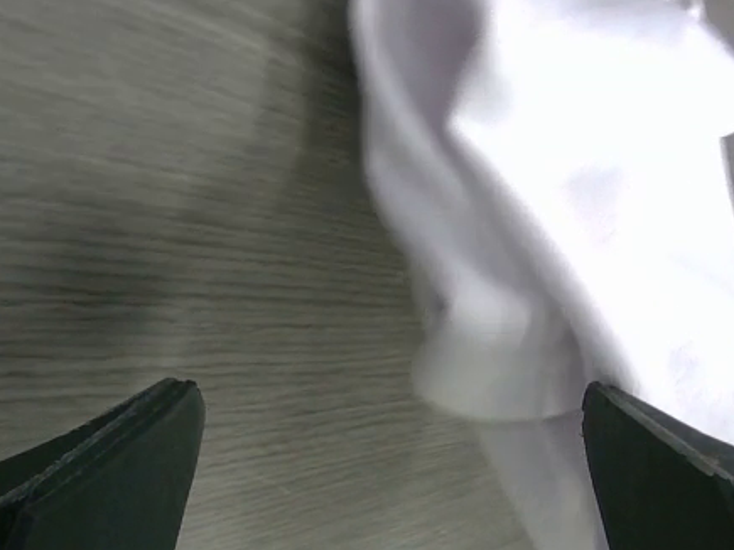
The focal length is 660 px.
What is the distance between the camera and the point at [360, 282] (centimeters)?

roughly 20.8 cm

Which one's further back, the point at [14, 86] or the point at [591, 311]?

the point at [591, 311]

Find which of the point at [29, 130] and the point at [582, 486] lies farther from the camera.

the point at [582, 486]

How far apart are the point at [287, 540] and the point at [14, 86] in real space, point to point (centimeters)?

roughly 15.8 cm

